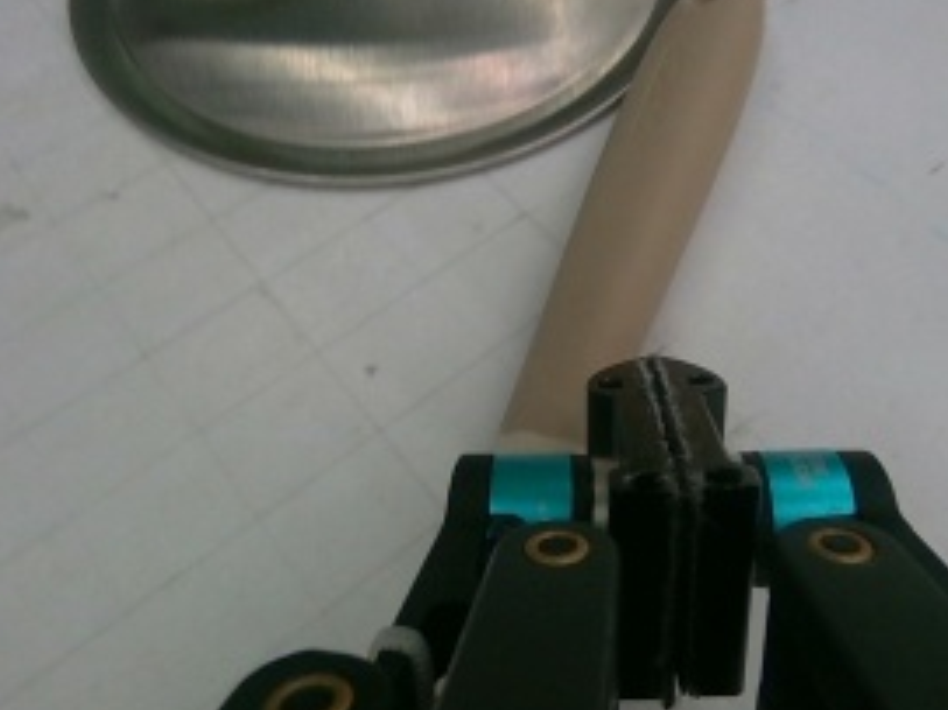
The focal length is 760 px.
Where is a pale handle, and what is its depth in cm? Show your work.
Location: (690, 82)
Edges: (584, 196), (687, 239)
Apparent span = √((687 - 584)² + (239 - 196)²) = 112 px
Real span ≈ 2.0 cm
Distance from the camera = focal length · real span / apparent span = 760 · 2.0 / 112 = 13.6 cm
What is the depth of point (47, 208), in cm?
14.9
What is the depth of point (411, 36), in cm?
15.7
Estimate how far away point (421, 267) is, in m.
0.143
